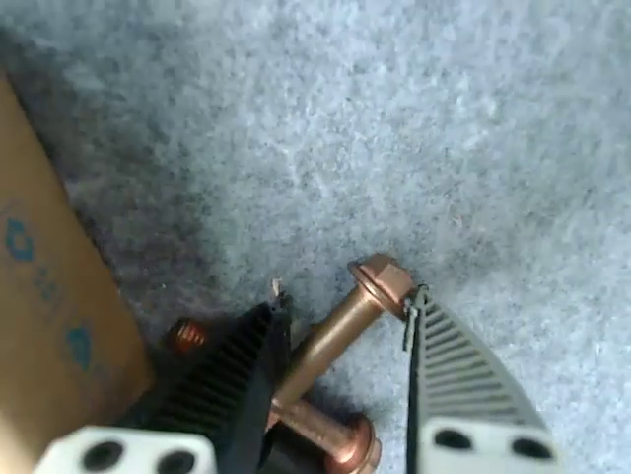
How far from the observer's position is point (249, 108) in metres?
0.10

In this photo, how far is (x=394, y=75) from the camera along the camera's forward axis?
0.10 m

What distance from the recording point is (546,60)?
10.5cm

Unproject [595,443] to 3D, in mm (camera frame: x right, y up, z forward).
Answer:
(112, -82, 176)

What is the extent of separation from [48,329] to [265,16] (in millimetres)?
70

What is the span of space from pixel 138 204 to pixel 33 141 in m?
0.02

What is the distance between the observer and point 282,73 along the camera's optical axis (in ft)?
0.31

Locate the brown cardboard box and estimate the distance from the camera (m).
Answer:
(44, 316), 0.072 m

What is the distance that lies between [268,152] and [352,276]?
4.0 cm

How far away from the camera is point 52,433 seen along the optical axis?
6.5cm

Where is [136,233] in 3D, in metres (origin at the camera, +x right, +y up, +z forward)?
(-0.042, 0.001, 0.104)

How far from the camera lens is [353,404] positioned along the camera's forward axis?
0.14 m

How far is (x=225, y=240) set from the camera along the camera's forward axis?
0.11 m

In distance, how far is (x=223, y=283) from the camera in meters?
0.11

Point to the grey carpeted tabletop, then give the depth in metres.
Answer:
(444,118), 0.106 metres

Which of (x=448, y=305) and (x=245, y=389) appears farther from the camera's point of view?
(x=448, y=305)

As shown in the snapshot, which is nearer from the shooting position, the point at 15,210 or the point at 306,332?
the point at 15,210

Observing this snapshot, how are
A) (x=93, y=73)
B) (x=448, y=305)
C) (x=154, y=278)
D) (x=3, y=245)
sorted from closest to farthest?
1. (x=3, y=245)
2. (x=93, y=73)
3. (x=154, y=278)
4. (x=448, y=305)

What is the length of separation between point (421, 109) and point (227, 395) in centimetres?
7.7
